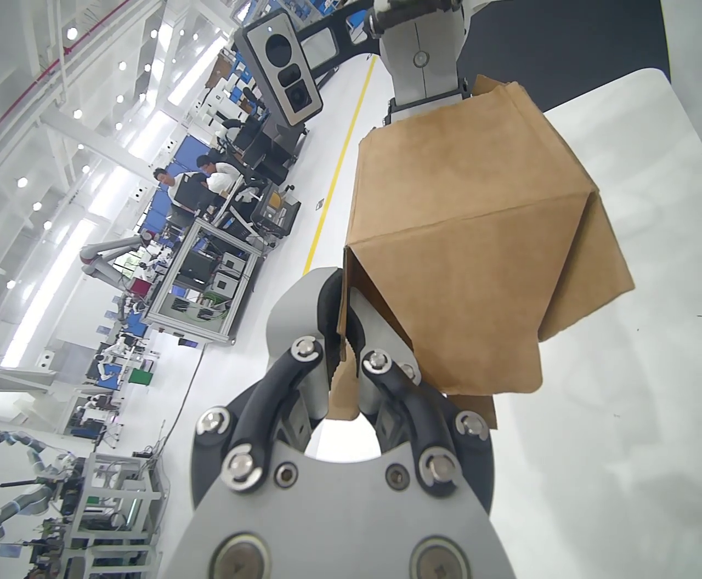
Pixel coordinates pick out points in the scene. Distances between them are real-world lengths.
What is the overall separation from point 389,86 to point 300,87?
129.19 inches

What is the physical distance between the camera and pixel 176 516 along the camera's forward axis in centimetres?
229.8

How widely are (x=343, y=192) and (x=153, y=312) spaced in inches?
84.83

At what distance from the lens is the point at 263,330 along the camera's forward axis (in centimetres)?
246.0

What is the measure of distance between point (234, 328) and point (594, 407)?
3.191 metres

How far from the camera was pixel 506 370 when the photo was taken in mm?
100

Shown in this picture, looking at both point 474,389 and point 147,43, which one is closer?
point 474,389

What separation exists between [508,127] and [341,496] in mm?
139

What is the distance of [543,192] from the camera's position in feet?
0.266

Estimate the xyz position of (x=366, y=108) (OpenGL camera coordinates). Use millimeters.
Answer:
(271, 2083, -2896)

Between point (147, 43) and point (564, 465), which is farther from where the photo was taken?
point (147, 43)

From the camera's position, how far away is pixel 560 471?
0.261 meters

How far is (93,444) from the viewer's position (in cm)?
477.7

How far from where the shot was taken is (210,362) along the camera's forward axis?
3221 millimetres

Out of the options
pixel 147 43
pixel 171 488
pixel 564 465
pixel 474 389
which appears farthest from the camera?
pixel 147 43

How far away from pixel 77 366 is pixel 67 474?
3.655m

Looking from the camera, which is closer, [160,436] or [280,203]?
[280,203]

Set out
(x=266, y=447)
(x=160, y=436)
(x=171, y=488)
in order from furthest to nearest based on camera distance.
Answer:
(x=160, y=436), (x=171, y=488), (x=266, y=447)

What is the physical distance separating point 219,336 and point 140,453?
7.290ft

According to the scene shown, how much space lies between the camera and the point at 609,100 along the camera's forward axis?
0.363 m

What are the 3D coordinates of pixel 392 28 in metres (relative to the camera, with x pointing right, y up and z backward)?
(0.027, 0.141, -0.131)

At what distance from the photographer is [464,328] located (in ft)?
0.325

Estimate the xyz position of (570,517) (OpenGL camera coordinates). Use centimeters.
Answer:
(23.3, -23.0, -23.8)
